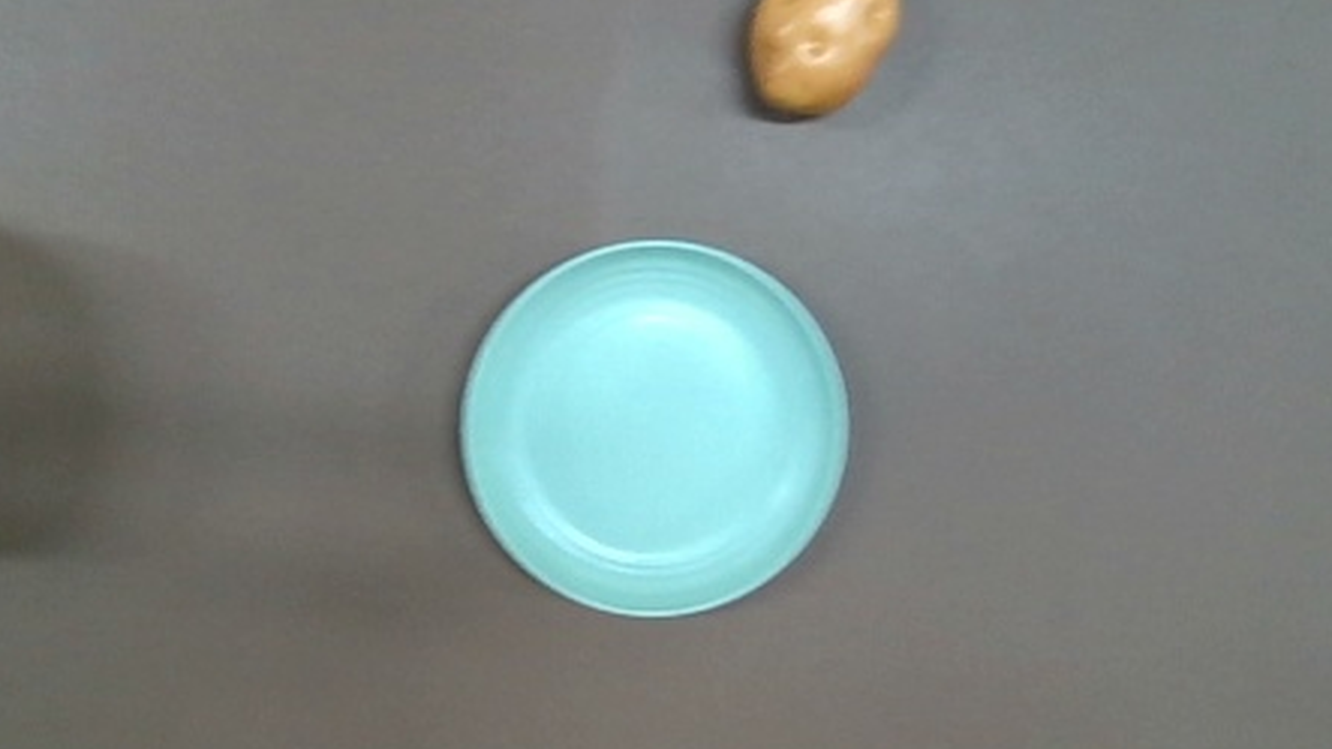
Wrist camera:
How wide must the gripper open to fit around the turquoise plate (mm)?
200 millimeters
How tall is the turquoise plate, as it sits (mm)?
21 millimeters
